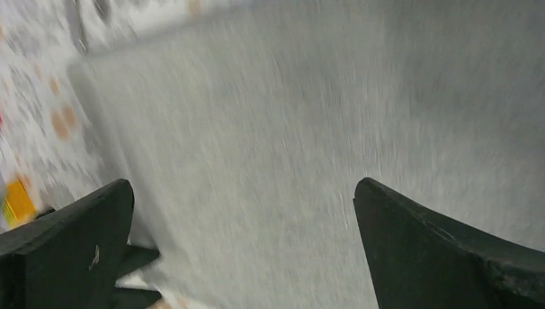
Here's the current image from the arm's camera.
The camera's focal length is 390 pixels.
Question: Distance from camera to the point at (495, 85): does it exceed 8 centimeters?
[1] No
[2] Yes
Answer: [2] Yes

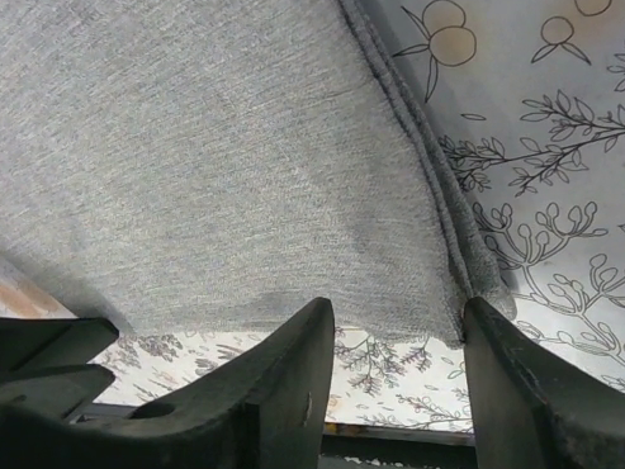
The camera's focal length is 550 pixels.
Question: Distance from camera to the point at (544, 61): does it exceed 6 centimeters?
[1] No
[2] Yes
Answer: [2] Yes

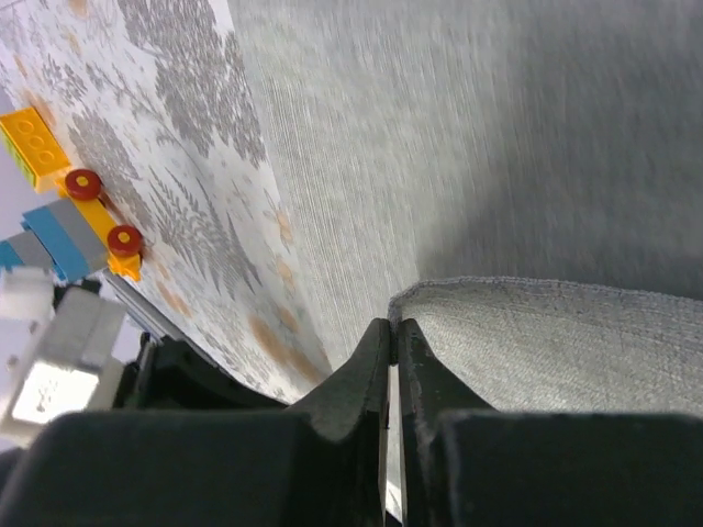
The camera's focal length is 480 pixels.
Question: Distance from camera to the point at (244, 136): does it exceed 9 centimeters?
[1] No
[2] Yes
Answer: [2] Yes

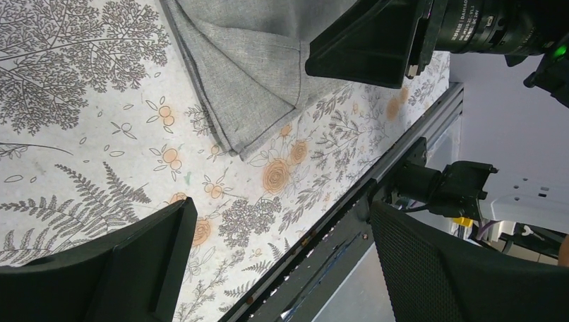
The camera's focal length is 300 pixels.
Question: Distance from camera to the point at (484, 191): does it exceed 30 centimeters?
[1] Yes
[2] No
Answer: [1] Yes

